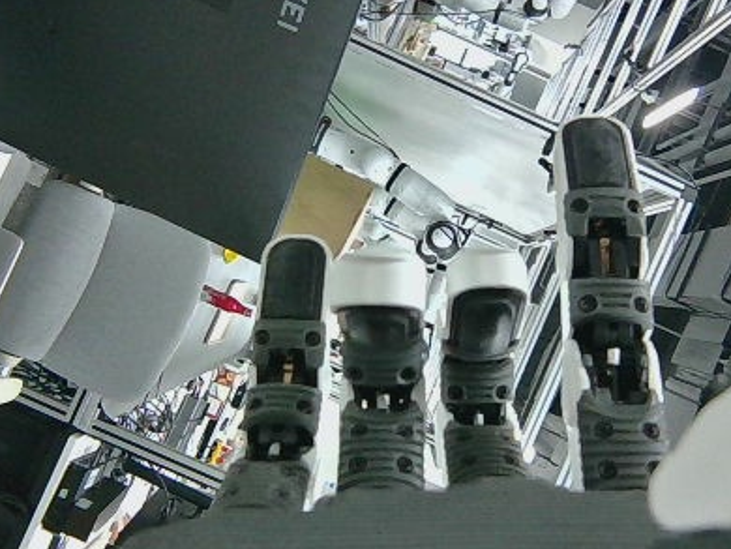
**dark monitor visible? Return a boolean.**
True

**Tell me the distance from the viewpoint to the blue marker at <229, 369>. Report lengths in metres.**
No blue marker in this image.

